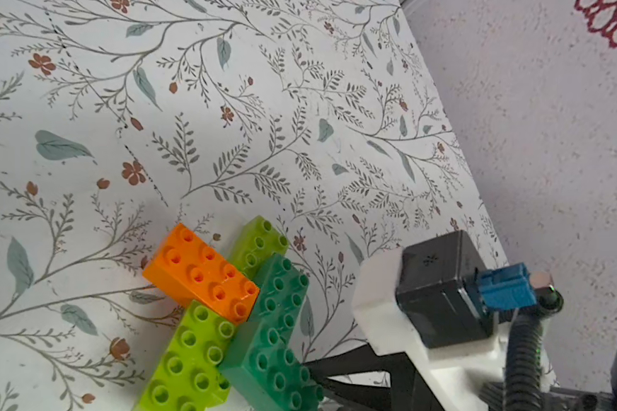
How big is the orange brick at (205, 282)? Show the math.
True size ≈ 6.4 cm
Edge pixels: (160, 247), (248, 316)
Size in pixels = √((248 − 160)² + (316 − 247)²) = 112 px
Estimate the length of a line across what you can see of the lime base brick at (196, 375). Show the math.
True size ≈ 4.2 cm
Edge pixels: (163, 357), (228, 393)
Size in pixels = √((228 − 163)² + (393 − 357)²) = 74 px
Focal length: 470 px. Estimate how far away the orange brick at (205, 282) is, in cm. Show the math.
Depth = focal length × true size ÷ size in pixels = 470 × 6.4 ÷ 112 = 26.9 cm
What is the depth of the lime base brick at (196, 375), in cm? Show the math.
Depth = focal length × true size ÷ size in pixels = 470 × 4.2 ÷ 74 = 26.7 cm
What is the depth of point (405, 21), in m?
0.663
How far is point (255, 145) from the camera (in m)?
0.387
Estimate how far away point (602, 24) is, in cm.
56.5
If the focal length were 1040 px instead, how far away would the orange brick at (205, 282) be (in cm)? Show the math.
Depth = focal length × true size ÷ size in pixels = 1040 × 6.4 ÷ 112 = 59.4 cm
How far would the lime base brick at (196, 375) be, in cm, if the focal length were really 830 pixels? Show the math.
Depth = focal length × true size ÷ size in pixels = 830 × 4.2 ÷ 74 = 47.1 cm
